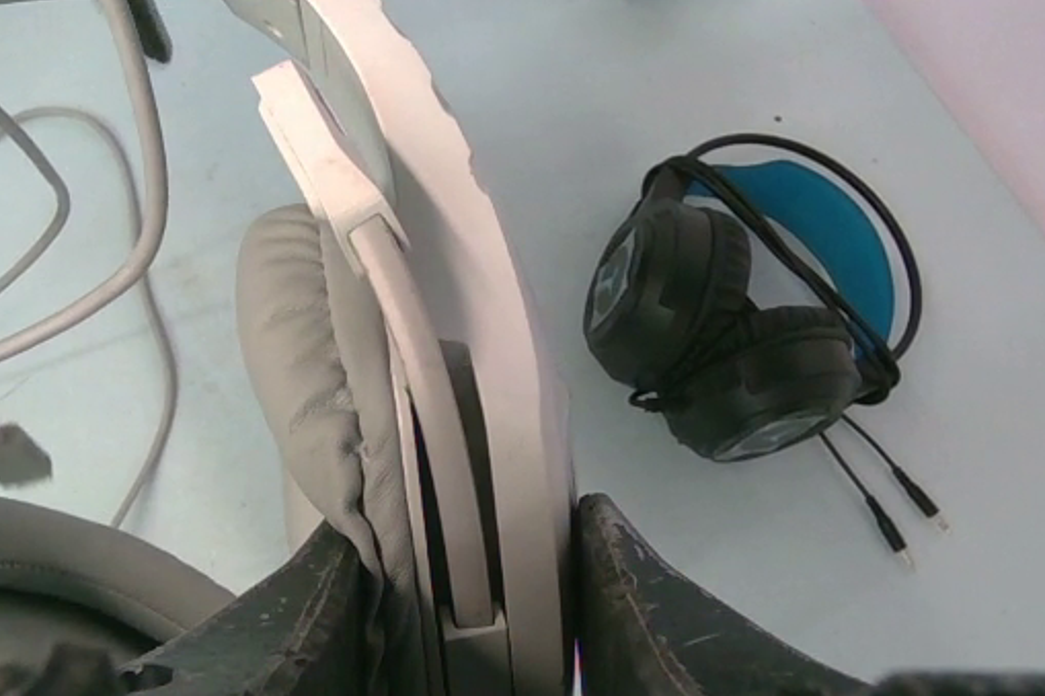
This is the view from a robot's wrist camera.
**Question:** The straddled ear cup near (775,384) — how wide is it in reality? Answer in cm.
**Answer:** ~9.6 centimeters.

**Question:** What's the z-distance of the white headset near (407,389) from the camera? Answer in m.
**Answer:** ~0.118 meters.

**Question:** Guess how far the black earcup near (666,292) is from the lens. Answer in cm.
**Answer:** ~42.5 centimeters.

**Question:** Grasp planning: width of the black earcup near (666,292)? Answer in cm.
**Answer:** ~9.4 centimeters.

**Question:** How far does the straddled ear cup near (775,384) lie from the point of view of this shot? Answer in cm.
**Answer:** ~42.0 centimeters.

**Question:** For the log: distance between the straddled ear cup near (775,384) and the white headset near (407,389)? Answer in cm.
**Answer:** ~33.7 centimeters.

